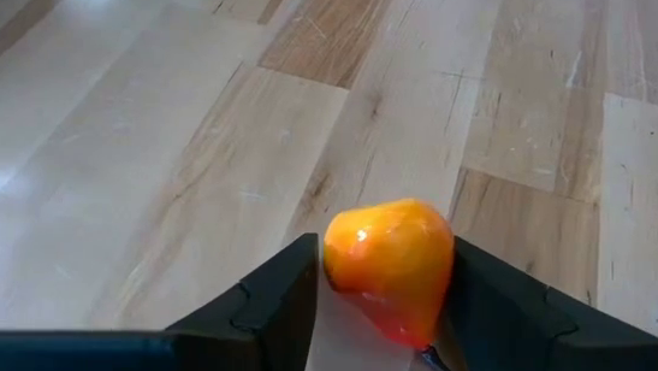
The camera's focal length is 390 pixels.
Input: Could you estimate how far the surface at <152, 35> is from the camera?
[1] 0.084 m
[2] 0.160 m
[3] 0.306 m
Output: [2]
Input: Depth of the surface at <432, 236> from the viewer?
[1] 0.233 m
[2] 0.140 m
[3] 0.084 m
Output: [3]
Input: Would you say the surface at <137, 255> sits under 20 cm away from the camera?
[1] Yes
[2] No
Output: [1]
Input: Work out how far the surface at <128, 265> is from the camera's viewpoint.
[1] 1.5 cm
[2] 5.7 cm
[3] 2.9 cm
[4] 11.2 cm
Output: [4]
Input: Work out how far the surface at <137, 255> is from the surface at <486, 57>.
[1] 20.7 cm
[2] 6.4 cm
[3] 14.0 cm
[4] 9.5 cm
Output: [3]
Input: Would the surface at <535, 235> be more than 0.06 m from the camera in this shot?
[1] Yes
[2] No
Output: [1]
